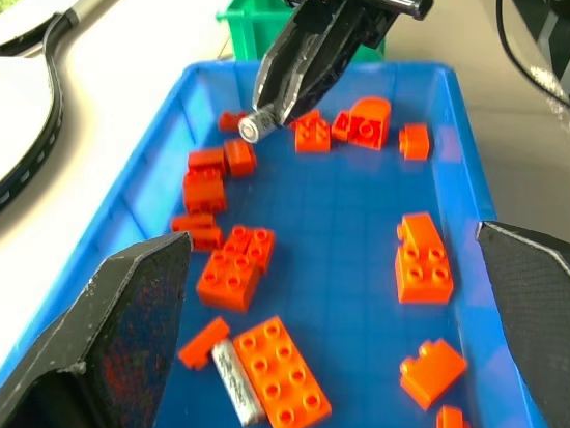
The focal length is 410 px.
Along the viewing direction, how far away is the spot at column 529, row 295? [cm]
roughly 7.7 cm
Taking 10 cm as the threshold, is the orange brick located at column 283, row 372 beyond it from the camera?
yes
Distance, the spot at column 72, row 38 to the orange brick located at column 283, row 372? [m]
roughly 0.569 m
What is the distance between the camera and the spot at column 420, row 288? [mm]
roughly 237 mm
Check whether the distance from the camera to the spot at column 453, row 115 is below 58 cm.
yes
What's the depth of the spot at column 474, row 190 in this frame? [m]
roughly 0.235 m
